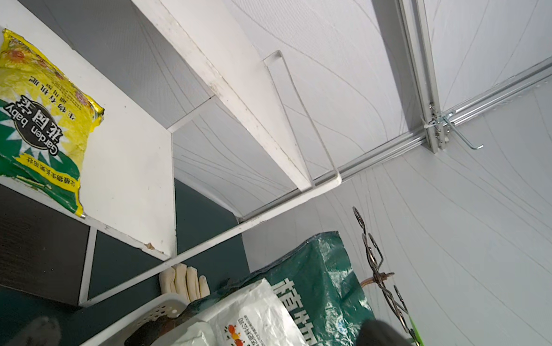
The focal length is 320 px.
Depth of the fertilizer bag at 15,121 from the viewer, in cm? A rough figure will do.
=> 19 cm.
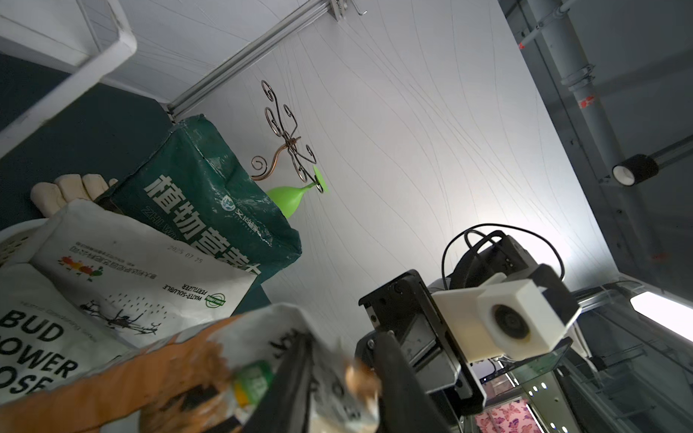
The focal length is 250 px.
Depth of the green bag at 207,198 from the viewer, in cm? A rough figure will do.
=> 28 cm.
